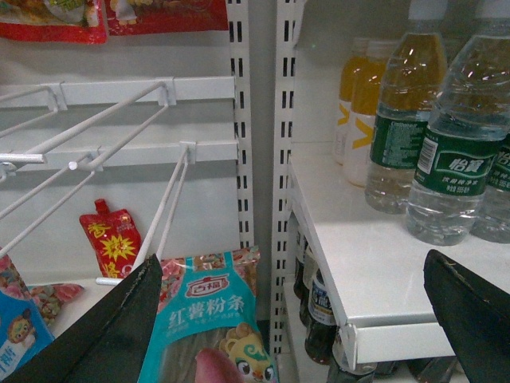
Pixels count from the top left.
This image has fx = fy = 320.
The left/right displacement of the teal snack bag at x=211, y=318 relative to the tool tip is 3.4 in to the left.
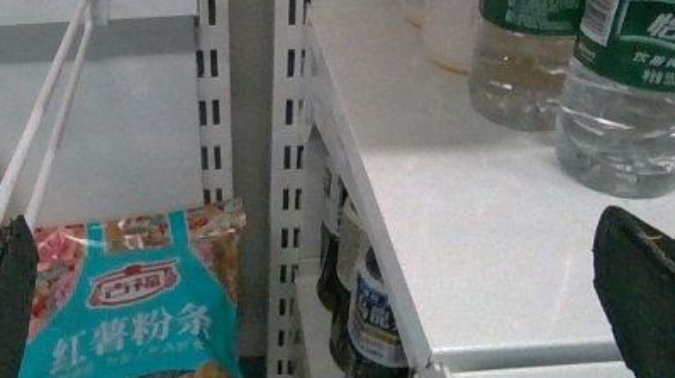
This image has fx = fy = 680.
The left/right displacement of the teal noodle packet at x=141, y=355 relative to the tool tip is 3.4 in to the left.
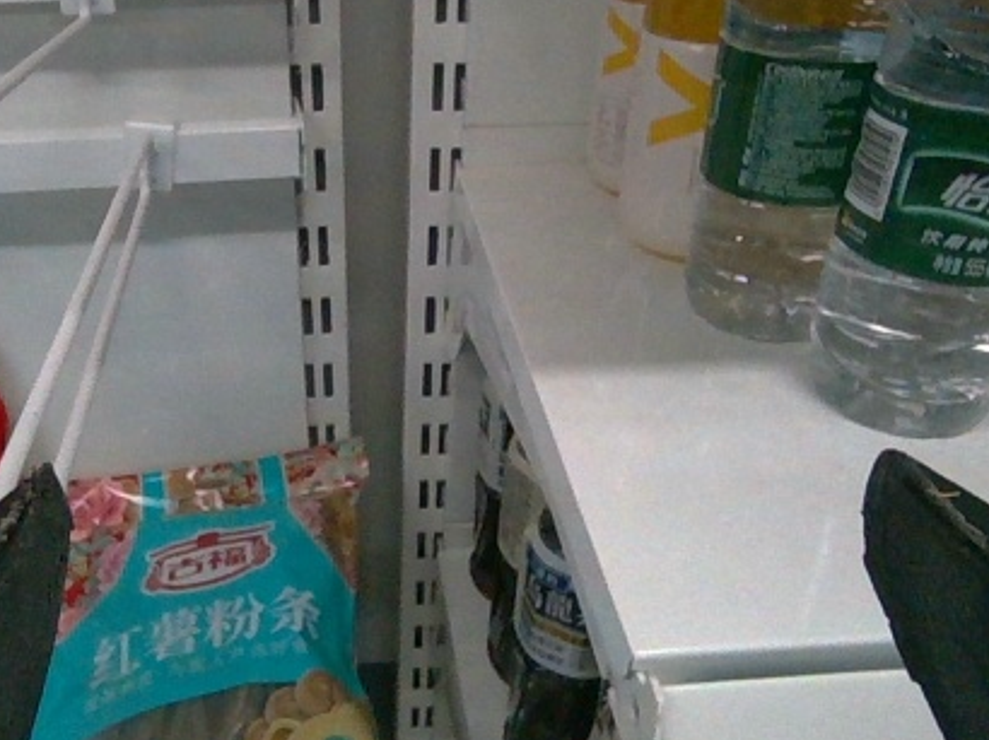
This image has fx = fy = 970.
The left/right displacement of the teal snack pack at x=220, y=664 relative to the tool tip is 3.4 in to the left.
